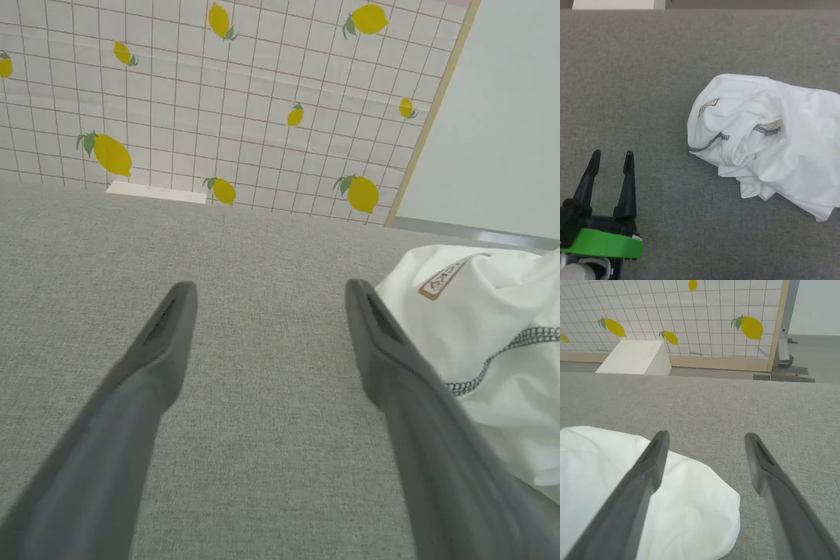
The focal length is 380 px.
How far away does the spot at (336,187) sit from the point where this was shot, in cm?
91.0 cm
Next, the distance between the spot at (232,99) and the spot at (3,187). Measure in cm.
54.3 cm
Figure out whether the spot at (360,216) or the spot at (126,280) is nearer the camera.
the spot at (126,280)
